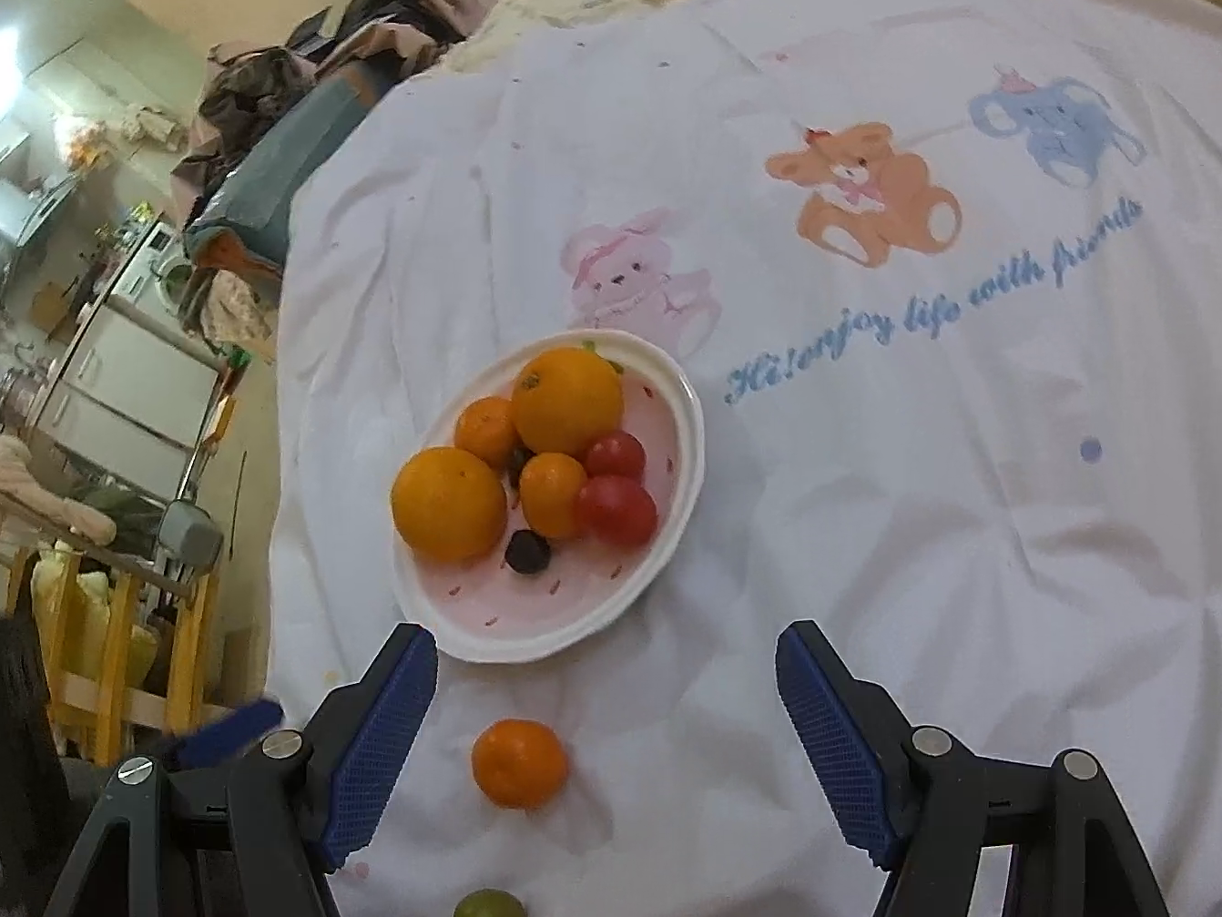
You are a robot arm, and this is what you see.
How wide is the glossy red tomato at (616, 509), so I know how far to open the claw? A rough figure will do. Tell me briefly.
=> The glossy red tomato at (616, 509) is roughly 4 cm across.
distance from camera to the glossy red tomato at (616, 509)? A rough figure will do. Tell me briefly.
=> The z-distance from the camera to the glossy red tomato at (616, 509) is 25 cm.
